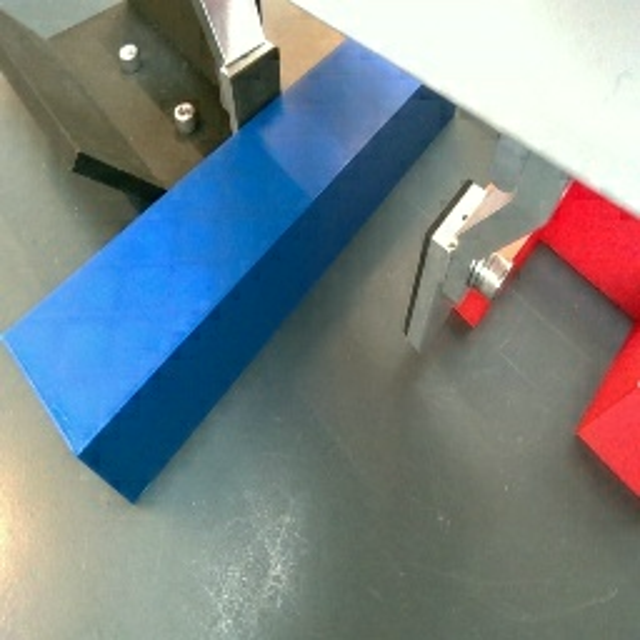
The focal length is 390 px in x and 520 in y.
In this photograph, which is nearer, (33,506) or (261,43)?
(33,506)

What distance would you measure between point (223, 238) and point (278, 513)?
0.07m

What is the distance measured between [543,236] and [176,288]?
0.496ft

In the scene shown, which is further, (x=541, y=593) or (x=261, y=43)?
(x=261, y=43)

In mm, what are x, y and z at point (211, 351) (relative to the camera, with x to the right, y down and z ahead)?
(-31, 7, 118)

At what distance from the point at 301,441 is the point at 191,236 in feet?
0.20

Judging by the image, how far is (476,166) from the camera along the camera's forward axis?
188 millimetres

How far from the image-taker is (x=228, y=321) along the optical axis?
11.9 centimetres

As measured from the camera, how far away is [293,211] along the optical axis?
126 mm

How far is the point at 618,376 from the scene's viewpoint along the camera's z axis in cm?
13.1

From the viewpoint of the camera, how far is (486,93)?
0.07m

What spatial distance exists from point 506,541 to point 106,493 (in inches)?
4.97

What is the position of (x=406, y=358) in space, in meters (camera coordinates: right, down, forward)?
(0.035, 0.011, 0.145)

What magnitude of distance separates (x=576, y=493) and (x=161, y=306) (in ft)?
0.46

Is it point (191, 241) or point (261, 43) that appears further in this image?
point (261, 43)

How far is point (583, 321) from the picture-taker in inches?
6.05

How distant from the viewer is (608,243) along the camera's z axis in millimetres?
149

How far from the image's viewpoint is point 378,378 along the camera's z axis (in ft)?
0.46

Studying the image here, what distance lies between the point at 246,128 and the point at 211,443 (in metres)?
0.09

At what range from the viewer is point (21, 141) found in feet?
0.62

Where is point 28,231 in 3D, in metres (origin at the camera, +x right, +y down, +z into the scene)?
(-0.122, -0.028, 0.165)
